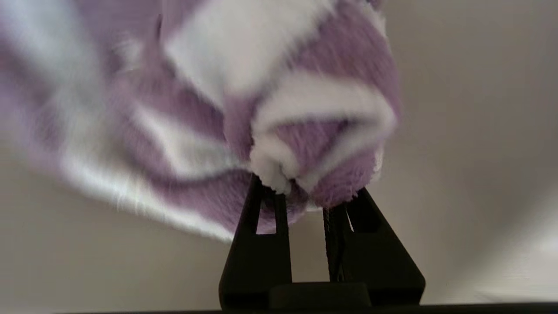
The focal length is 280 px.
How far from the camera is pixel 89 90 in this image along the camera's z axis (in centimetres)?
14.2

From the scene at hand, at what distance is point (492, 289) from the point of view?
247mm

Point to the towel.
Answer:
(261, 109)

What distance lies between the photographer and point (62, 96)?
0.146 metres

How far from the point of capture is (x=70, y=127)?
0.480 feet

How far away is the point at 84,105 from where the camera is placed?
0.145m

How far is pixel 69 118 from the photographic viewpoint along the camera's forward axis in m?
0.147

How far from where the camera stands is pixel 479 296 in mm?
248

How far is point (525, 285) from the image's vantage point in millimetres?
247
